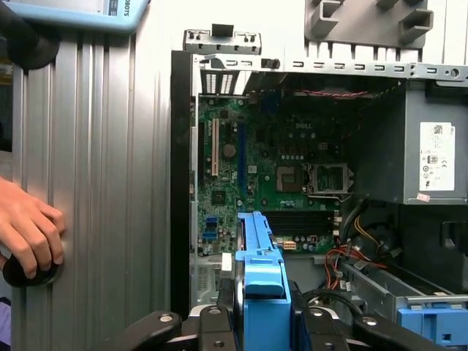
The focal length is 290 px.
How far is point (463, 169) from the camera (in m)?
0.327
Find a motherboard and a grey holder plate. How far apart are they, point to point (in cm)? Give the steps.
Motherboard: at (272, 150), depth ≈ 45.2 cm
Grey holder plate: at (392, 23), depth ≈ 47.4 cm
Offset in the image plane ≈ 29.4 cm
Depth offset = 47.4 - 45.2 = 2.2 cm
Total distance = sqrt(offset in the image plane^2 + depth offset^2) = sqrt(29.4^2 + 2.2^2) = 29.5 cm
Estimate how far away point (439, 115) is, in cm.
32.4
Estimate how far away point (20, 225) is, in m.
0.384
